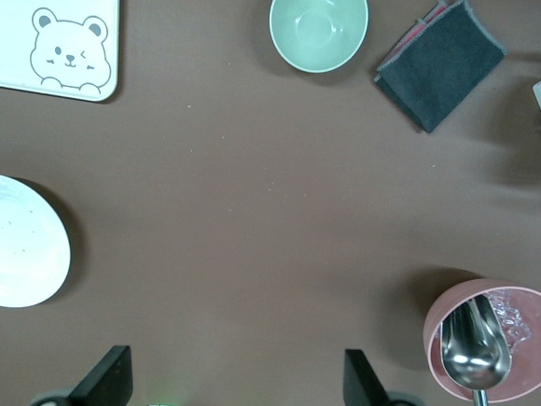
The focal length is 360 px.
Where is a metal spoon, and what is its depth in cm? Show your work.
Pixel: (474, 349)
Edge pixels: (447, 371), (506, 344)
Apparent size = √((506 − 447)² + (371 − 344)²) = 65 px
Real size ≈ 9.7 cm
Distance from the camera = focal length × real size / apparent size = 360 × 9.7 / 65 = 53.7 cm
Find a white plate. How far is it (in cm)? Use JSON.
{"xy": [16, 243], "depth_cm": 59.2}
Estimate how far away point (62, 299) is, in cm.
63.1
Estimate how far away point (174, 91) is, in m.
0.519
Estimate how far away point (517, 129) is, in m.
0.516
